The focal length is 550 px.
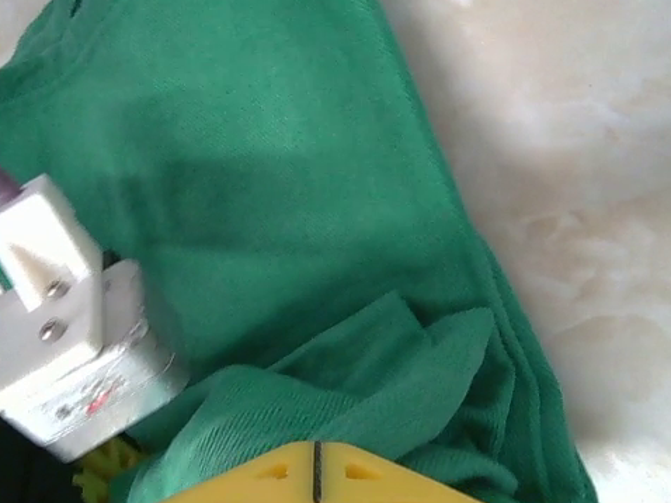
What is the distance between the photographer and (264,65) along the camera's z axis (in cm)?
20.2

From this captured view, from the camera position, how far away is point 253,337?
8.53 inches

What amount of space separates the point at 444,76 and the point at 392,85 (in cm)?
2.0

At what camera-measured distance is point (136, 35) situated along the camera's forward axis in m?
0.224

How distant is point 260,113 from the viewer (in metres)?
0.206

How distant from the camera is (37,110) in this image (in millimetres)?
253

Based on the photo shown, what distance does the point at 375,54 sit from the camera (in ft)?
0.605

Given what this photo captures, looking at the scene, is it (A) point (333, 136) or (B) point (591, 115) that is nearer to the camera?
(B) point (591, 115)

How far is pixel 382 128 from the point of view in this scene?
0.188 meters

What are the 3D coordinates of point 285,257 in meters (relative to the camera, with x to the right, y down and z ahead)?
(-0.019, 0.002, 0.208)

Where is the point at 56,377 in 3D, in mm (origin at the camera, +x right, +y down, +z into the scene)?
(-67, 30, 129)

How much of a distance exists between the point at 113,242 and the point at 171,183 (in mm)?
43

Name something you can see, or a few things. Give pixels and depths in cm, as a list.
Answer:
- pants [274,173]: 20.7 cm

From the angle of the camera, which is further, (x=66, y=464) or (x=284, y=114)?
(x=284, y=114)

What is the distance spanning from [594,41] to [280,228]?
0.119 metres

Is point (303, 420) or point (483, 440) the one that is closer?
point (303, 420)

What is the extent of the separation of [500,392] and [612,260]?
5.2 cm

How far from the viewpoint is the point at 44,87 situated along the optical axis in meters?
0.250
